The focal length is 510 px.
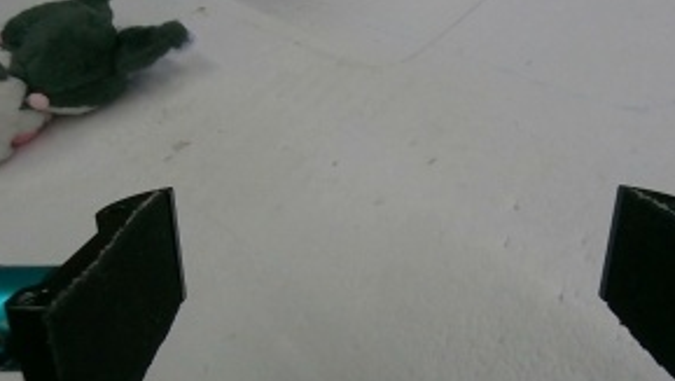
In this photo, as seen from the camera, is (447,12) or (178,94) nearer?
(178,94)

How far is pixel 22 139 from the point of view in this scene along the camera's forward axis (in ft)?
0.887

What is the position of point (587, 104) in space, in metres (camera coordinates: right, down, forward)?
(0.118, -0.041, 0.238)

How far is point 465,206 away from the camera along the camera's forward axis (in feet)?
0.674

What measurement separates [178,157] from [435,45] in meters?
0.154

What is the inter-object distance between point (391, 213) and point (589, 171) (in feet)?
0.278

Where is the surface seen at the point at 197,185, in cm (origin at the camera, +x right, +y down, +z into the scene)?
(-6.4, -0.2, 23.4)

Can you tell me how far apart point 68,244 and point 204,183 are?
6.4cm

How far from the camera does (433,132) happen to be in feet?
0.783

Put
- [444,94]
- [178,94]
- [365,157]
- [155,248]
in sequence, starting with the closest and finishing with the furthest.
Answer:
[155,248]
[365,157]
[444,94]
[178,94]

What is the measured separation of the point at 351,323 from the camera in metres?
0.179

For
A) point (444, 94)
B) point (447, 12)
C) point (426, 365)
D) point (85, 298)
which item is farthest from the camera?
point (447, 12)

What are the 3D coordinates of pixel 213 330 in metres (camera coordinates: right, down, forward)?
(-0.045, 0.051, 0.185)

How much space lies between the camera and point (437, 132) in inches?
9.38

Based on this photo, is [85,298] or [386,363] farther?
[386,363]

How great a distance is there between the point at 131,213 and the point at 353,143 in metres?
0.163

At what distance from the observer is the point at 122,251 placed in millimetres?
78

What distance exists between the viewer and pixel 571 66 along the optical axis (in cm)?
25.9

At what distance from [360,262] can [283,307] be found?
0.033 meters

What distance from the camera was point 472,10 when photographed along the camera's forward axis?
308 mm

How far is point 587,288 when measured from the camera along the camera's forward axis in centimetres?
17.2

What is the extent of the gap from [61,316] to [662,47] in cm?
29.4

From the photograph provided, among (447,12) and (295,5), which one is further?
(295,5)
